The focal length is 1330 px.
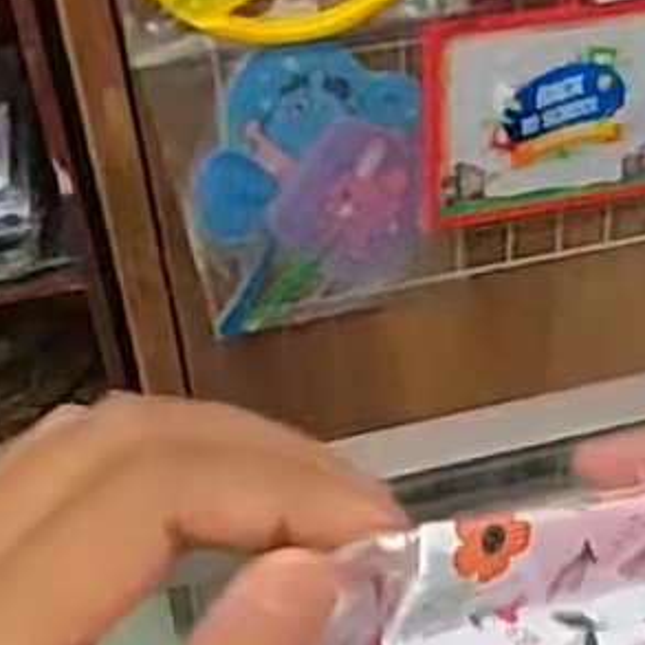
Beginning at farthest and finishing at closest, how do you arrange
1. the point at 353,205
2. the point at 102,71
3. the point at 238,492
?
the point at 353,205
the point at 102,71
the point at 238,492

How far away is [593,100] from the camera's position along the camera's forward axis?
1321mm

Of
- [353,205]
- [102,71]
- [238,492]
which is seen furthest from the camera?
[353,205]

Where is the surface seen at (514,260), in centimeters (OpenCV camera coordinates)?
(21.0, -6.7, 144.9)

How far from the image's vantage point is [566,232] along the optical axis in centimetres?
144.1

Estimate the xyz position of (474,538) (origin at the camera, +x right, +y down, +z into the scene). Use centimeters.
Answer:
(2.2, 3.1, 19.0)

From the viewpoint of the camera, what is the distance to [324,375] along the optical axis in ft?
4.839

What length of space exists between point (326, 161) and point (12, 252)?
32.5 centimetres

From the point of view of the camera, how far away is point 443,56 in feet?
4.115

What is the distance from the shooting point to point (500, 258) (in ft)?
4.730

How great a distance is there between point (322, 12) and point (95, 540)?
1059 millimetres

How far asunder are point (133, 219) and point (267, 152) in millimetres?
150

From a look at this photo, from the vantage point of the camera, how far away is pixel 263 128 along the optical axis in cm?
127.9

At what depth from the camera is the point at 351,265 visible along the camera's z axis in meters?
1.389

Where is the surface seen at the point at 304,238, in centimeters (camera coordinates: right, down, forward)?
(-1.7, -8.5, 136.0)

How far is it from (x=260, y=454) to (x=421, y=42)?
1.076 metres

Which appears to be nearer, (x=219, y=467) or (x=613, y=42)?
(x=219, y=467)

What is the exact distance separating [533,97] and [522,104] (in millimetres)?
13

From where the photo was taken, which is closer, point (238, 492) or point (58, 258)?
point (238, 492)

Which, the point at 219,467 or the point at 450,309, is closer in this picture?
the point at 219,467

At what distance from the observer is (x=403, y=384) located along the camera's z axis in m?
1.510

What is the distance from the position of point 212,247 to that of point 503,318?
354mm

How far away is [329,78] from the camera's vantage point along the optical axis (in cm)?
125.5
